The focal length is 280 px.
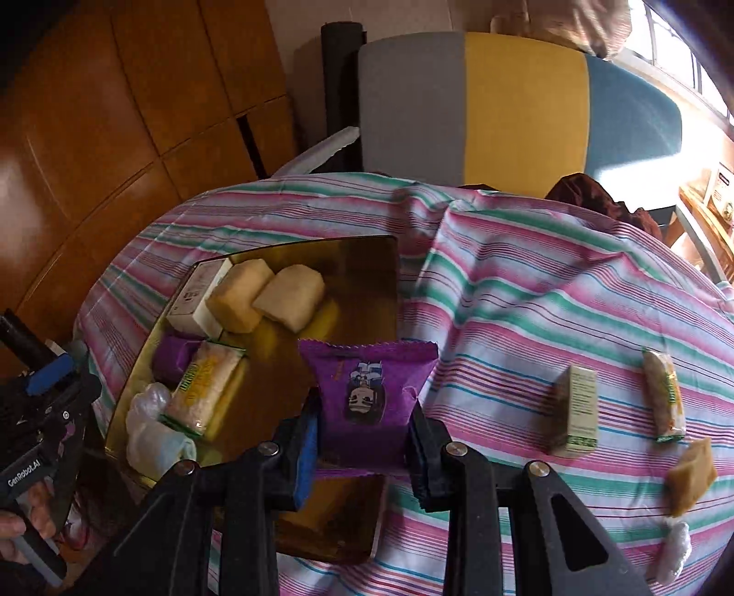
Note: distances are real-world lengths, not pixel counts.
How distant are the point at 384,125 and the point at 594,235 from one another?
0.795m

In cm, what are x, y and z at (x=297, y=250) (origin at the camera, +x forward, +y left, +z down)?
(30.5, 7.1, -7.9)

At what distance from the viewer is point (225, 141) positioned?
86.8 centimetres

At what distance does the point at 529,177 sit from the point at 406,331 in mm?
765

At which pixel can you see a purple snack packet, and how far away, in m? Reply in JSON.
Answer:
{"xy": [367, 390], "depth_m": 0.101}

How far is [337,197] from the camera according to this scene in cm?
45.0

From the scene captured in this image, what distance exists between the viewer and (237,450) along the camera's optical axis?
0.219 meters

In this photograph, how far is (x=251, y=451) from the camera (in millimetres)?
74

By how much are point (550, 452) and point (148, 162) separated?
1.164 metres

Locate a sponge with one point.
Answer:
[691, 475]

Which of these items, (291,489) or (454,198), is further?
(454,198)

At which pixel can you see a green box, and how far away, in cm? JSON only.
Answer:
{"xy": [576, 408], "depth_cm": 15.9}

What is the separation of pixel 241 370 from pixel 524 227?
0.385 metres

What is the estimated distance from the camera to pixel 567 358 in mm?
215

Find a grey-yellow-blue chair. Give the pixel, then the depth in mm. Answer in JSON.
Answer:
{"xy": [505, 110], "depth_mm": 563}

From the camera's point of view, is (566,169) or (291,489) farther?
(566,169)

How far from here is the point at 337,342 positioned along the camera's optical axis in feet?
0.890

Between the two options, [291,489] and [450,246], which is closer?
[291,489]

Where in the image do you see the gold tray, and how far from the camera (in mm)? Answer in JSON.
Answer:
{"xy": [367, 266], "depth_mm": 307}

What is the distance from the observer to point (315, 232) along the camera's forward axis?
0.400m

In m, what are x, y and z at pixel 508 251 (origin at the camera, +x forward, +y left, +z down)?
(0.306, -0.183, -0.086)

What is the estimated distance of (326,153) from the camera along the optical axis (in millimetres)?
742
